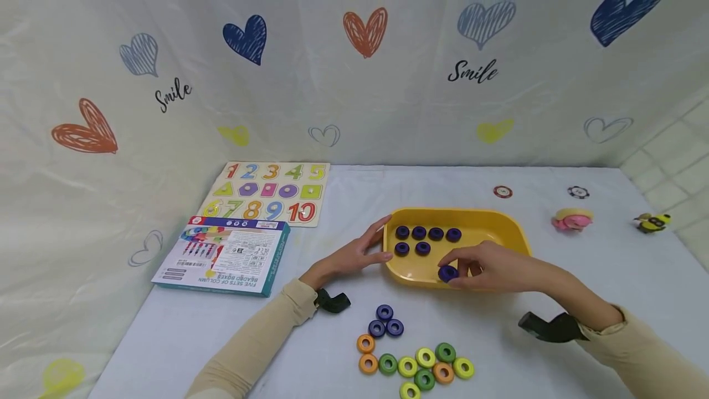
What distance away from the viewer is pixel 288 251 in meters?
0.550

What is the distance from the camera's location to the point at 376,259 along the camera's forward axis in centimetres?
44.3

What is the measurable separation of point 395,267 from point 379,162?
324 mm

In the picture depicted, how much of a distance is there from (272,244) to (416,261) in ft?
0.943

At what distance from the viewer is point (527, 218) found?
54.9 centimetres

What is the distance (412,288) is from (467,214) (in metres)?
0.188

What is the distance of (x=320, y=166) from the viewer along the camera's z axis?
70.9 centimetres

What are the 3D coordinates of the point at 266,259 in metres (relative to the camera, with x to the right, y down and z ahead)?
(-0.153, 0.129, 0.501)

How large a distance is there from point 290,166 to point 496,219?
0.508m

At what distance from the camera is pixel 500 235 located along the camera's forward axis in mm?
493

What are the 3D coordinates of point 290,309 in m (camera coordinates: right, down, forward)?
(-0.089, 0.193, 0.413)

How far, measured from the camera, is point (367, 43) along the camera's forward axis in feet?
1.491

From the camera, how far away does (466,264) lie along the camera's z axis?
40.0 cm

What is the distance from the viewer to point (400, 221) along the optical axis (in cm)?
53.4

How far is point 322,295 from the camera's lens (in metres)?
0.439

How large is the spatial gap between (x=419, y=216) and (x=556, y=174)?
38.7 cm

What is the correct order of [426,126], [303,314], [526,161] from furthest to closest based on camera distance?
[526,161], [426,126], [303,314]

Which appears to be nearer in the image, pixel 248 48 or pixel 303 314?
pixel 303 314

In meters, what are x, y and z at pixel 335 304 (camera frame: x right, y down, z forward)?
(-0.018, 0.197, 0.441)

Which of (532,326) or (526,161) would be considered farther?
(526,161)

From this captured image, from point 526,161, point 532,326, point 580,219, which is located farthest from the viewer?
point 526,161

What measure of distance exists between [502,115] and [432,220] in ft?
0.969

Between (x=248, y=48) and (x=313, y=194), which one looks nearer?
(x=248, y=48)
